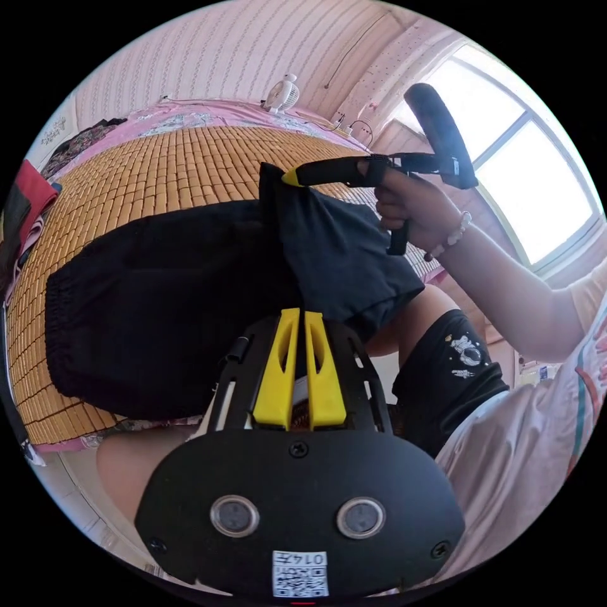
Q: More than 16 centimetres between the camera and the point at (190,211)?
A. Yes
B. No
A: A.
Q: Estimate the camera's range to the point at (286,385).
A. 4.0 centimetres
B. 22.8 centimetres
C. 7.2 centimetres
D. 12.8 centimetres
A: C.
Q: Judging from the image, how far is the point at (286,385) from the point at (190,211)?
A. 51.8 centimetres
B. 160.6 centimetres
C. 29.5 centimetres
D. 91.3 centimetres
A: C.
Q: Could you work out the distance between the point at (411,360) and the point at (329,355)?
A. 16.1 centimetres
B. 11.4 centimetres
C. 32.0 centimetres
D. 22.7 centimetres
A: C.
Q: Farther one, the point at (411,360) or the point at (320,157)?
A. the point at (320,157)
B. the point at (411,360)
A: A.
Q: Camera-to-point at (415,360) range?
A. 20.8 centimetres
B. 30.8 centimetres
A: B.
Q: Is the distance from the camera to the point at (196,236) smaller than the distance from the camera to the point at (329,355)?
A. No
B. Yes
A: A.
